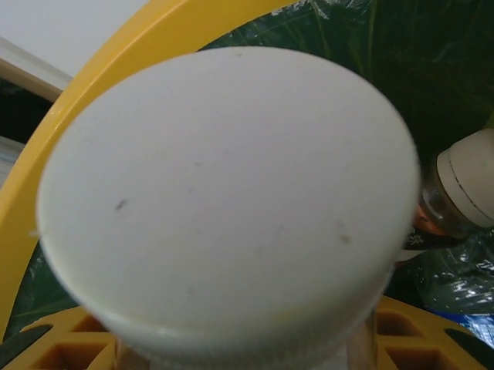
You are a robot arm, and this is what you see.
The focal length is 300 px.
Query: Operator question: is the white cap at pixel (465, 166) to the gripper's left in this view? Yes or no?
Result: no
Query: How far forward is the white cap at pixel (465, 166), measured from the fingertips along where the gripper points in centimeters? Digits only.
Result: 2.5
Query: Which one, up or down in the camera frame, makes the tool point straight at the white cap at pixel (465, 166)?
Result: up
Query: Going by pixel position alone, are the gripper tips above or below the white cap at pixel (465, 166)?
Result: below
